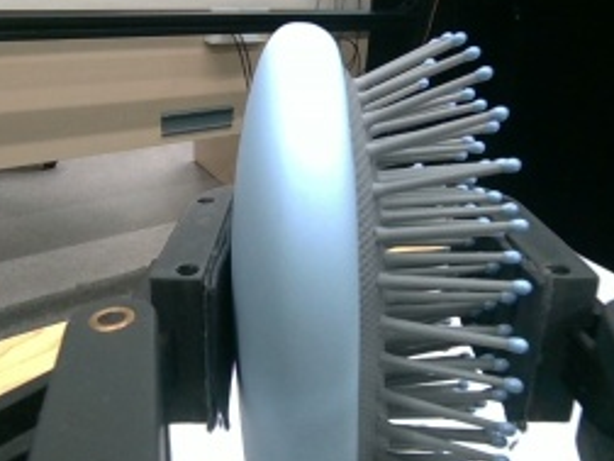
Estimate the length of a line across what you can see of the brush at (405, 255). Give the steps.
Actual span ≈ 4.6 cm
Opposite edges: (235, 259), (520, 253)
Apparent span = √((520 - 235)² + (259 - 253)²) = 285 px
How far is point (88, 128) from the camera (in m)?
1.29
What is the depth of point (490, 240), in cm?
9.2
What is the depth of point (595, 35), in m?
1.14
